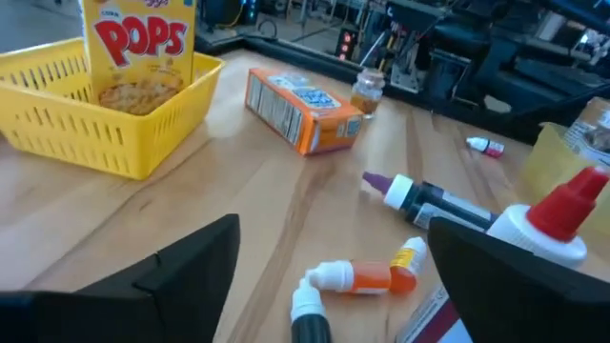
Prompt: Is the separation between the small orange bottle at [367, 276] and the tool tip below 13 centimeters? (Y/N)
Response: Y

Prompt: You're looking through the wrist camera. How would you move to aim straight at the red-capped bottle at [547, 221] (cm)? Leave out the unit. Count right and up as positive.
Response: +7.1, +0.5

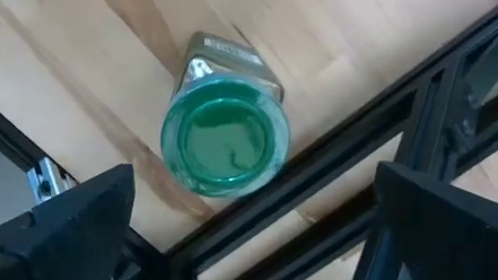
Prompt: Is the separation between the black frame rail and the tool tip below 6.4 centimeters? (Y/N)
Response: N

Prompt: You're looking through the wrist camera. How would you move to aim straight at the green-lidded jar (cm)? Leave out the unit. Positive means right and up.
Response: -1.3, +0.3

